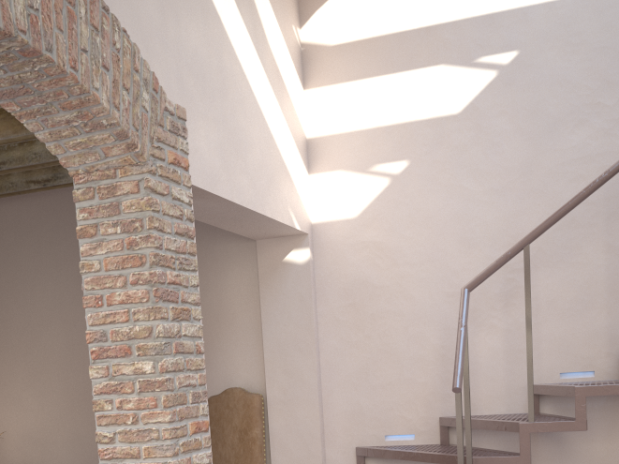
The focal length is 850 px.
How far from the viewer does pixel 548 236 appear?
5.61 meters

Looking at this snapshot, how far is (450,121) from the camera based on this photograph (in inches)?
233

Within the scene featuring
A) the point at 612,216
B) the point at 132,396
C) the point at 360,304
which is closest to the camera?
the point at 132,396

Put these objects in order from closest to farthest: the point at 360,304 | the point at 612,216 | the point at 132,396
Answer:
1. the point at 132,396
2. the point at 612,216
3. the point at 360,304

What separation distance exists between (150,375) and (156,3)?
1672mm

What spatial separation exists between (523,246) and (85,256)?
2.30m

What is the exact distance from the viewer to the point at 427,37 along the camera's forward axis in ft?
19.8

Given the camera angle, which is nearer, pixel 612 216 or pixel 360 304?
pixel 612 216

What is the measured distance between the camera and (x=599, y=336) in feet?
17.8

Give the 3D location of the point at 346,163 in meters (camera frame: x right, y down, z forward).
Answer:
(0.25, -0.43, 6.10)

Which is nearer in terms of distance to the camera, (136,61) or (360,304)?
(136,61)

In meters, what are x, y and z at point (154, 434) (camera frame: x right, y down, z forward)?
(-0.71, 0.89, 3.76)

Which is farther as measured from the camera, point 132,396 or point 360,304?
point 360,304

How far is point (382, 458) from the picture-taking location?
574cm

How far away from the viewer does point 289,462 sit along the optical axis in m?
5.85

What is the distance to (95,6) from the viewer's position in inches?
146

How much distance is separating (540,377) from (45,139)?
11.0 feet

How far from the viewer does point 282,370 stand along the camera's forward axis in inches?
235

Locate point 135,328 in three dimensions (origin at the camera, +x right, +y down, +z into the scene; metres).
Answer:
(-0.78, 0.42, 3.85)

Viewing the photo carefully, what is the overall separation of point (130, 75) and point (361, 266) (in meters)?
2.51

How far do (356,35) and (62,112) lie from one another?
9.61 feet

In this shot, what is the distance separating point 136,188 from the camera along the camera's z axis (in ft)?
12.9

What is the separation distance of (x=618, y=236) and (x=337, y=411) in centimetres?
211
